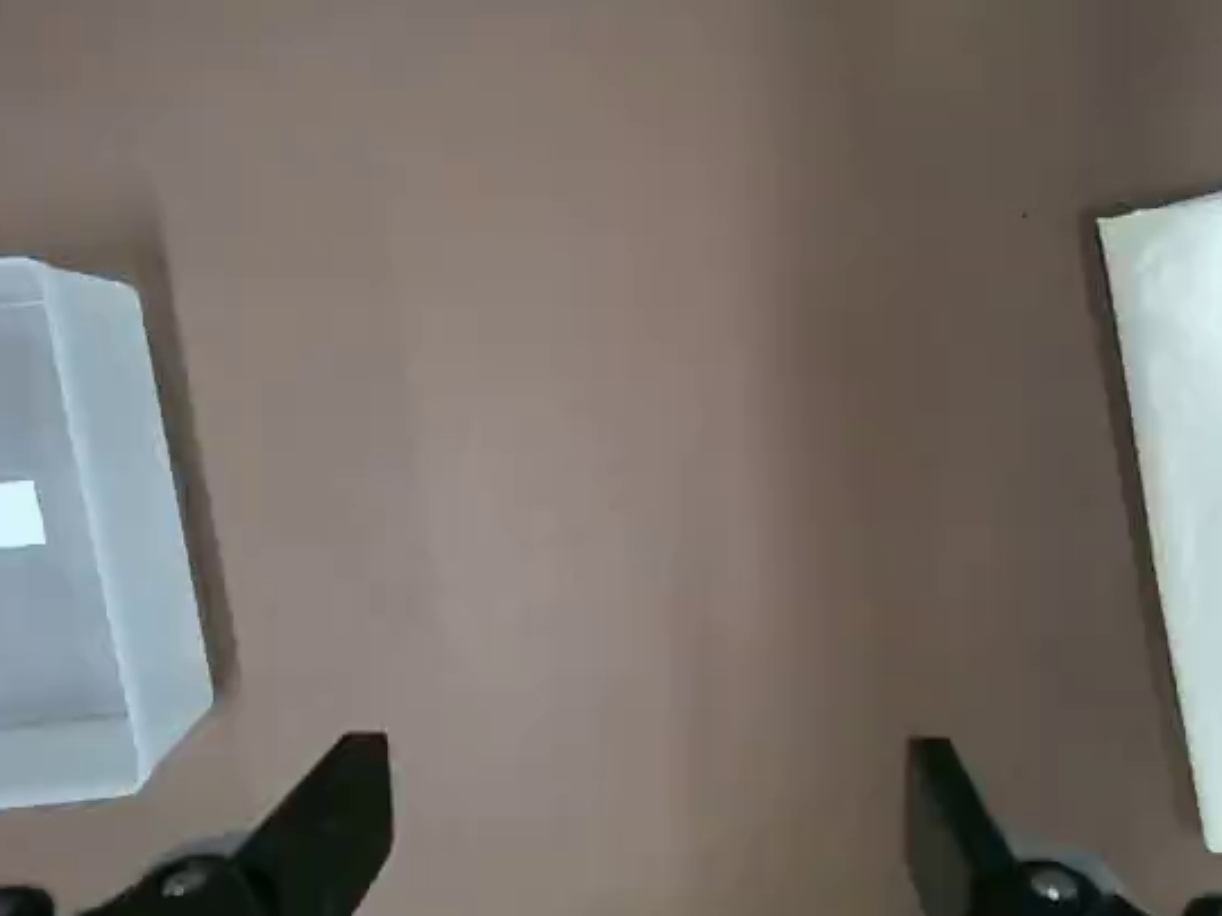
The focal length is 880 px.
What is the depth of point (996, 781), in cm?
65.5
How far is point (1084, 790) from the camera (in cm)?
65.9
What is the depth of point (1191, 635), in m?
0.633
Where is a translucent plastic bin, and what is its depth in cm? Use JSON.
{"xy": [89, 658], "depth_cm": 61.7}
